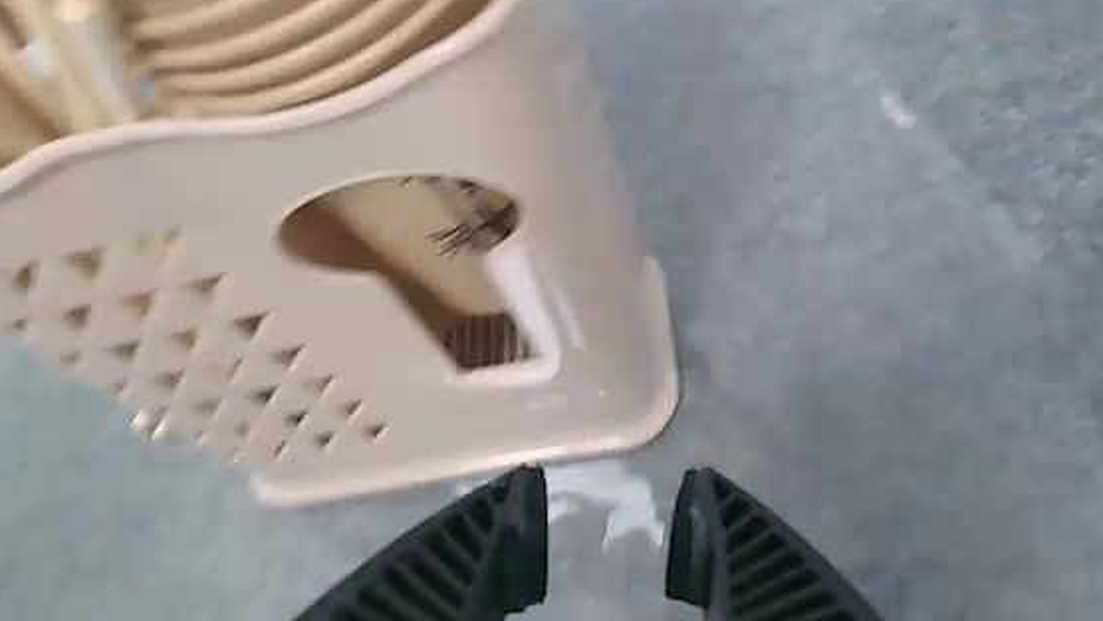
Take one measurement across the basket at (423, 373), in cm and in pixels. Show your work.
True size ≈ 13.9 cm
Opposite edges: (23, 343), (607, 151)
Size in the image = √((607 - 23)² + (343 - 151)²) = 615 px
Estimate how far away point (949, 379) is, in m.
0.26
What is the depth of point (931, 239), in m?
0.29
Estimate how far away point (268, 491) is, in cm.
29.1
